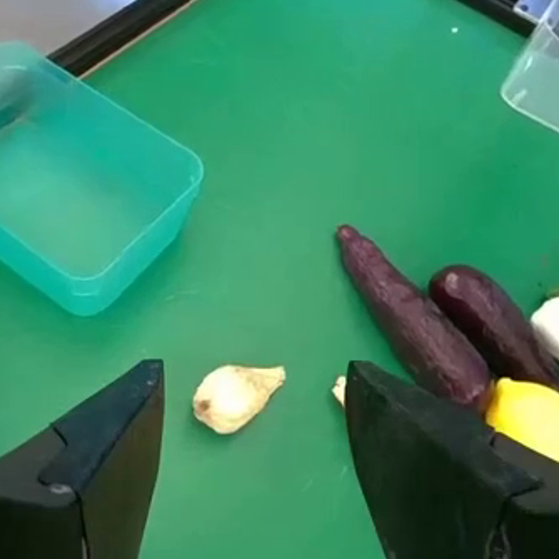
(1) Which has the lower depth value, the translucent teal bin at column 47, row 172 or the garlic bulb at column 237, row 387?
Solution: the garlic bulb
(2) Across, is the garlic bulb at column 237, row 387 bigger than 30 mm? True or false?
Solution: true
